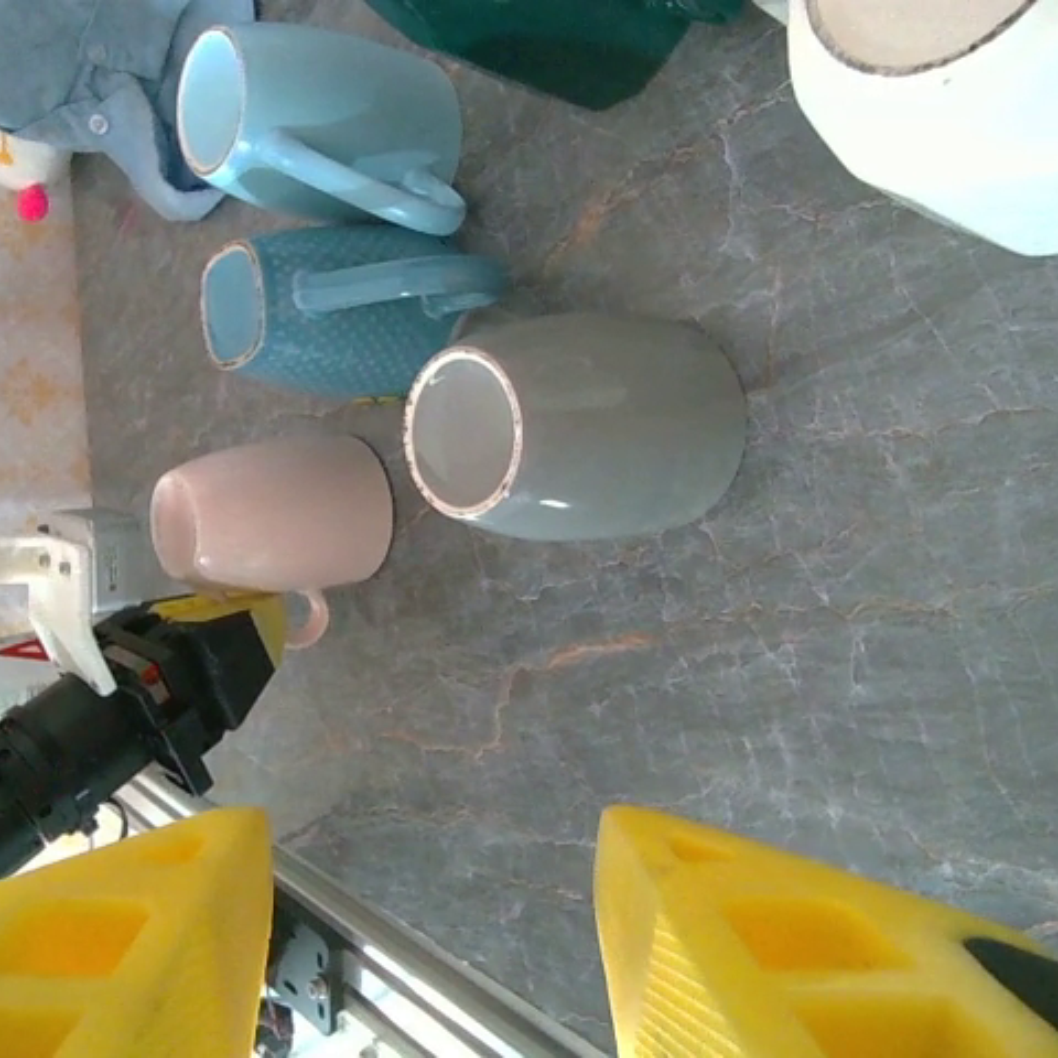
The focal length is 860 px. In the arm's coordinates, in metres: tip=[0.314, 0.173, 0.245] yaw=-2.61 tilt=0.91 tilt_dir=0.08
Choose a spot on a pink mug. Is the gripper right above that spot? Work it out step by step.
Pink mug: at (274, 512)
Going straight down, the gripper lands at: (1042, 589)
Gap right in the picture: about -0.292 m
Gap up in the picture: about 0.007 m
Picture right, in the arm's axes = (cos(yaw), sin(yaw)) = (cos(-2.61), sin(-2.61)) = (-0.862, -0.507)
Picture up, in the arm's axes = (-sin(yaw), cos(yaw)) = (0.507, -0.862)
Move = gap right * picture right + gap up * picture up = -0.292 * (-0.862, -0.507) + 0.007 * (0.507, -0.862) = (0.255, 0.142) m
Goal = tip + move = (0.314, 0.173) + (0.255, 0.142) = (0.569, 0.315) m
Distance to move = sqrt(0.255^2 + 0.142^2) = 0.292 m
Lined up (within 0.02 m)? 0.292 >= 0.02, so no
